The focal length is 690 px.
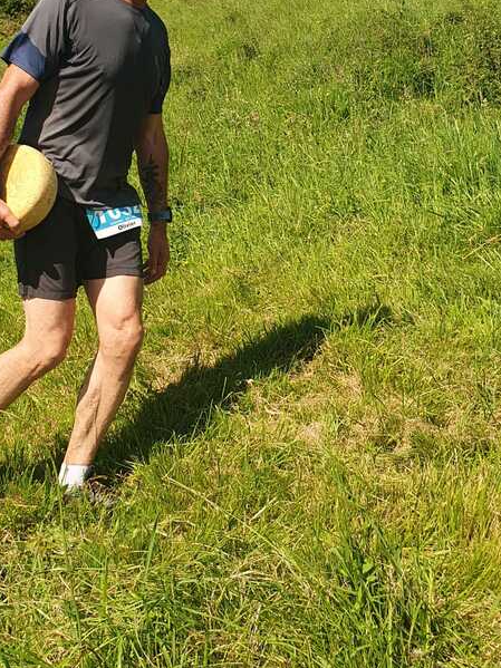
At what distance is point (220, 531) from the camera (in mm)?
2336

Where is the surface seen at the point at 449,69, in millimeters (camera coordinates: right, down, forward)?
(1711, -2284, 5888)

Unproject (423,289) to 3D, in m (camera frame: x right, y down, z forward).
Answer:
(0.84, -0.24, 3.58)

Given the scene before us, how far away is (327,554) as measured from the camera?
2142 millimetres

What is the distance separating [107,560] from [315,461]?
33.1 inches

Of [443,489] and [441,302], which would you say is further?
[441,302]

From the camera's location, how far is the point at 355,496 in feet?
8.08

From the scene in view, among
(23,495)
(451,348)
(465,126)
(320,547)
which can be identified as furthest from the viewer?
(465,126)

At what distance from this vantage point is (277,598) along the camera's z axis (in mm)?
2041

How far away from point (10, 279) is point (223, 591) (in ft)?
10.6

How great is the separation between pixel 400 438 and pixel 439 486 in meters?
0.32

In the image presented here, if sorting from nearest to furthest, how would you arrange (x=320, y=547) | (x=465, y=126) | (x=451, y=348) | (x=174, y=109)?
(x=320, y=547)
(x=451, y=348)
(x=465, y=126)
(x=174, y=109)

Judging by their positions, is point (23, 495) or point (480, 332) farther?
point (480, 332)

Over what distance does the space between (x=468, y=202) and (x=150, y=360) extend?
203 cm

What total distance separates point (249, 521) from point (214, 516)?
111 millimetres

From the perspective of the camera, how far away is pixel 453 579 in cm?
212

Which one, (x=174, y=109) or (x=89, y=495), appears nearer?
(x=89, y=495)

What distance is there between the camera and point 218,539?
230 cm

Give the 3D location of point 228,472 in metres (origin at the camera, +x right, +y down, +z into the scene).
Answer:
(-0.09, 0.48, 2.62)

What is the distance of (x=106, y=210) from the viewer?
2.49 meters

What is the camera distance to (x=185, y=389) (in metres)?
3.31

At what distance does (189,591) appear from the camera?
6.93 ft

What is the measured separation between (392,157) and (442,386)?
93.6 inches
